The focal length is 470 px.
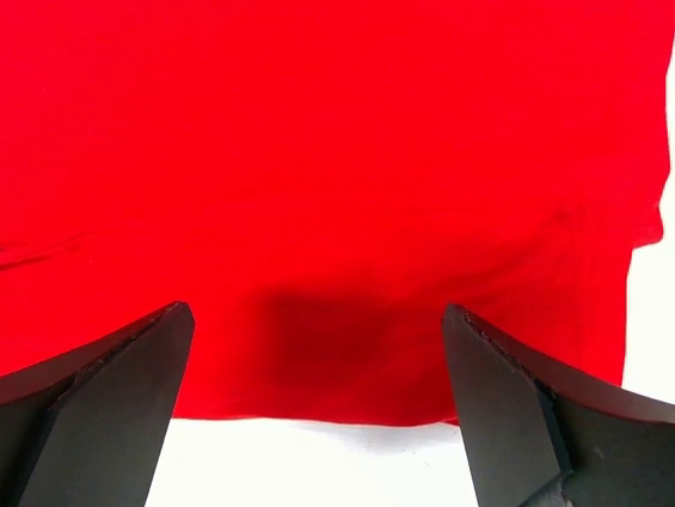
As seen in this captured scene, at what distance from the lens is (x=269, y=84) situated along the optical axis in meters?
0.20

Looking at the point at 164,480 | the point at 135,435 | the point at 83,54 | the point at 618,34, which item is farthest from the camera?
the point at 164,480

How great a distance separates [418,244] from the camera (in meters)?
0.20

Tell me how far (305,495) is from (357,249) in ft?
0.42

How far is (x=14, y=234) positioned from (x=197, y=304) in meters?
0.10

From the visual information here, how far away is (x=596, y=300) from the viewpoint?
19.7 centimetres

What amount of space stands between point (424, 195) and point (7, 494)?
169 mm

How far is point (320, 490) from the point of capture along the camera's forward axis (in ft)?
0.75

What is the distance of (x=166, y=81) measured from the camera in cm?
20.4

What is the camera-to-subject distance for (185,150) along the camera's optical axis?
20.7cm

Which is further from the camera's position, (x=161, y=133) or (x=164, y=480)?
(x=164, y=480)

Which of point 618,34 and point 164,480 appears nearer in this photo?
point 618,34

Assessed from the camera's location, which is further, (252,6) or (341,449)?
(341,449)

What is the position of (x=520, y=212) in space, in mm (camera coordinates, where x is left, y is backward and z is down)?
(-77, -196, -17)

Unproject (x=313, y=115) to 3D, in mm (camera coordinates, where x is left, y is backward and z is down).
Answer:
(10, -200, -59)

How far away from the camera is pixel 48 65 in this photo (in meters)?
0.21

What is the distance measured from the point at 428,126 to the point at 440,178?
2.2 cm

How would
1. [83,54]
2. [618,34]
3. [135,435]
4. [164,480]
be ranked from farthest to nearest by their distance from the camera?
1. [164,480]
2. [83,54]
3. [618,34]
4. [135,435]

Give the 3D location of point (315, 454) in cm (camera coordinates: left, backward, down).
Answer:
(1.1, -22.6, 9.8)

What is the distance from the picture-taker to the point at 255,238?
210mm

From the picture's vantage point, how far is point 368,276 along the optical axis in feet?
0.68

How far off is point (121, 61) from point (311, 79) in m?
0.09

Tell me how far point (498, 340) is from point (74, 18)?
218 mm
